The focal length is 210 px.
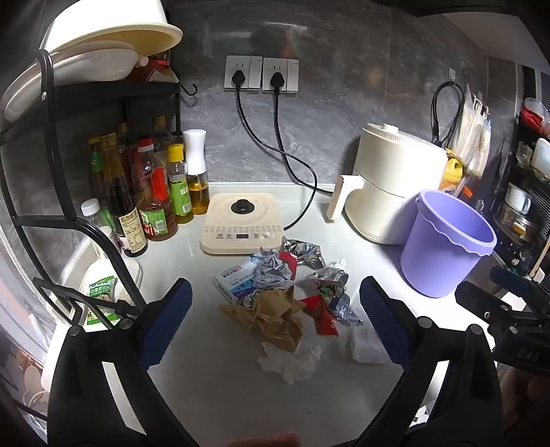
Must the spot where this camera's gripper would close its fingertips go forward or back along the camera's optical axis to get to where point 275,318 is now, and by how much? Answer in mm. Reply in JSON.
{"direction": "forward", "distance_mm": 110}

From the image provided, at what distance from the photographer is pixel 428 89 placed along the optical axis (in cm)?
44.9

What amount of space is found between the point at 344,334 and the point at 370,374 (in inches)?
3.11

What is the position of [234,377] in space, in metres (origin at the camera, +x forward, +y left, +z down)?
(0.215, 0.052, 0.202)

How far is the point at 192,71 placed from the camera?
1.274 feet

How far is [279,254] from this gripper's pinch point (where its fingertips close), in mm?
187

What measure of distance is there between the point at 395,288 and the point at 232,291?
311mm

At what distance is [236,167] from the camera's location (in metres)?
0.553

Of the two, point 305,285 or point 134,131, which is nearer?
point 305,285

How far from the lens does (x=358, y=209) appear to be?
49.2cm

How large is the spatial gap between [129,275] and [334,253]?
1.264ft

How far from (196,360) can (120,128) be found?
467 millimetres

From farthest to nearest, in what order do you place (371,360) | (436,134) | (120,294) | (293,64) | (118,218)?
(436,134) > (293,64) > (118,218) > (120,294) > (371,360)

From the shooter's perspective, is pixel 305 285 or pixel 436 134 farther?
pixel 436 134

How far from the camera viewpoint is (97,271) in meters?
0.291

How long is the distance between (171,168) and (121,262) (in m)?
0.305

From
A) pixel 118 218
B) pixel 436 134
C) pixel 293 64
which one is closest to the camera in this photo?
pixel 118 218

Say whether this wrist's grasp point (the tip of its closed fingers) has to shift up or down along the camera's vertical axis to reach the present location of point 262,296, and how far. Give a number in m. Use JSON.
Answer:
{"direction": "down", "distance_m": 0.069}

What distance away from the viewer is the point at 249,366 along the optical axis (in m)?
0.231

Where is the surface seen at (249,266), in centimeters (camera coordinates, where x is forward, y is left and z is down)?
(35.6, 4.3, 7.9)

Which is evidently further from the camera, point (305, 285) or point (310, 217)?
point (310, 217)

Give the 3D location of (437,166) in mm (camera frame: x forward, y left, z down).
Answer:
(348, -354, -117)

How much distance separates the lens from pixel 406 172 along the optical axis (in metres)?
0.359

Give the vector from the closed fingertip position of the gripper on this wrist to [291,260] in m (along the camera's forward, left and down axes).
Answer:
(0.183, -0.026, 0.024)

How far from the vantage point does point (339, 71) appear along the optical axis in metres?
0.428

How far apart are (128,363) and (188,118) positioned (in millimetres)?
541

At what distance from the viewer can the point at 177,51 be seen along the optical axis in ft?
1.141
